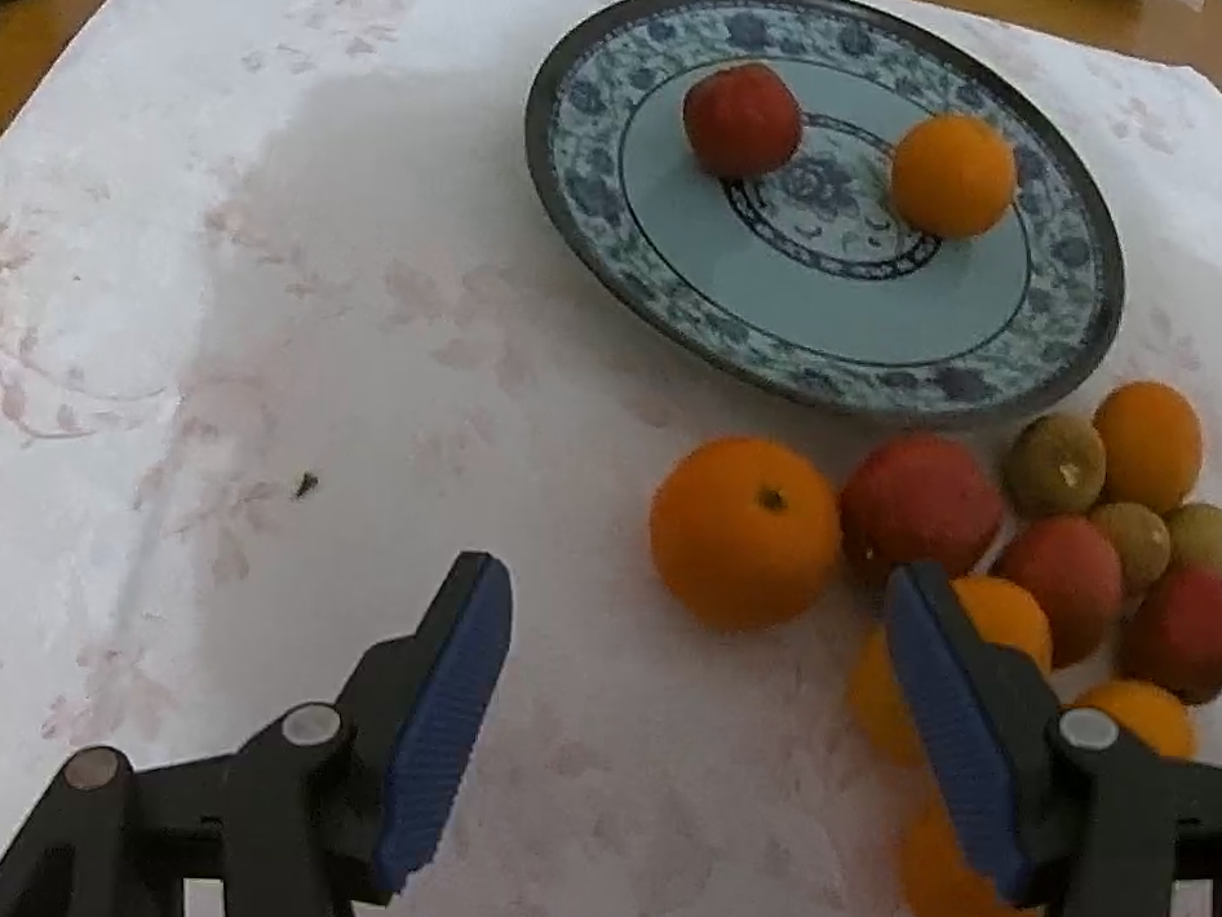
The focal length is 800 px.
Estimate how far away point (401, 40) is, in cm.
23.5
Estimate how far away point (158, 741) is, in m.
0.111
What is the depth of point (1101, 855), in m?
0.055
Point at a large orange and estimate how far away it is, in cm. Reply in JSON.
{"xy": [747, 532], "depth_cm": 13.3}
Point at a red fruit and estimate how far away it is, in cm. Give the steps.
Location: (743, 119)
Edges: (717, 71), (769, 175)
Apparent size = sqrt((769 - 717)^2 + (175 - 71)^2) = 116 px
True size: about 3.1 cm
Distance = focal length * true size / apparent size = 800 * 3.1 / 116 = 21.4 cm
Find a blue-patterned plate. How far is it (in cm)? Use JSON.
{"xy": [1063, 332], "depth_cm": 19.8}
